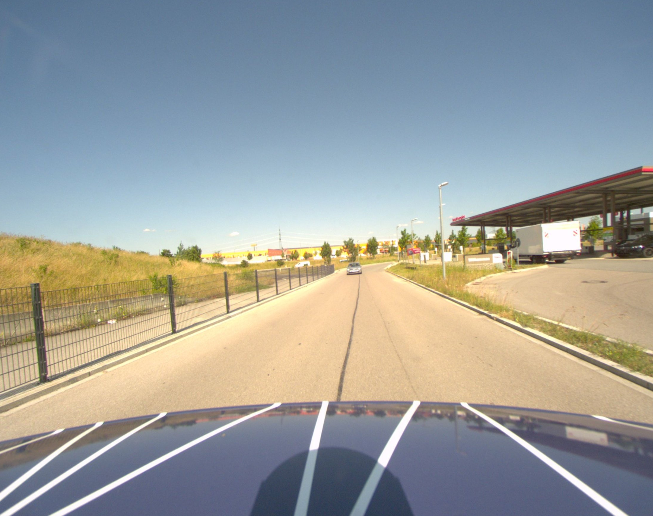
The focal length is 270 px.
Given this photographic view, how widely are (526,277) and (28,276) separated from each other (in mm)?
25314

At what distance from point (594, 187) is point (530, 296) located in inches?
759

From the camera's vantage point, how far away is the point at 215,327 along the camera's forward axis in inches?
290

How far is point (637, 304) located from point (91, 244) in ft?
117

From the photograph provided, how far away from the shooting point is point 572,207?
30.1 m

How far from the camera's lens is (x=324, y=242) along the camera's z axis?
2189 inches

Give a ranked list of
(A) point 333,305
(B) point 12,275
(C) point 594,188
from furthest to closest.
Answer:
(C) point 594,188 > (B) point 12,275 > (A) point 333,305

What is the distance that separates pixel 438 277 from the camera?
15722mm

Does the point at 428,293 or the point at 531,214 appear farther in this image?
the point at 531,214

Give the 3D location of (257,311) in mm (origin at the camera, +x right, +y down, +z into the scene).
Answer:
(-2538, 1993, 9926)

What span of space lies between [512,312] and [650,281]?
859cm

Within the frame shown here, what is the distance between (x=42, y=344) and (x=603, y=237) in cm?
3652

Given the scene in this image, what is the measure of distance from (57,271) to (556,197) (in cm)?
3772

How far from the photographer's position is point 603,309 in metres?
7.38

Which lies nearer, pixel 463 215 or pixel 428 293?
pixel 428 293

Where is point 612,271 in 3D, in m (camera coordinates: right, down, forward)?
(15.33, 0.76, 14.48)

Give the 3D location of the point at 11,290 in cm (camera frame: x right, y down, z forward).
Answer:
(-1323, 140, 1127)

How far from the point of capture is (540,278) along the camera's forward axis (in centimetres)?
1449

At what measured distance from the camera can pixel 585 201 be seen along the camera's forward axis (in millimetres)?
28160

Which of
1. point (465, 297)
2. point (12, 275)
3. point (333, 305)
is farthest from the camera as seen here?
point (12, 275)

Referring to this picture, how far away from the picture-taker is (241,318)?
8.72 m

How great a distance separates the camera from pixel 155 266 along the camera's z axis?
23.4m

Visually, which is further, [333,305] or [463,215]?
[463,215]
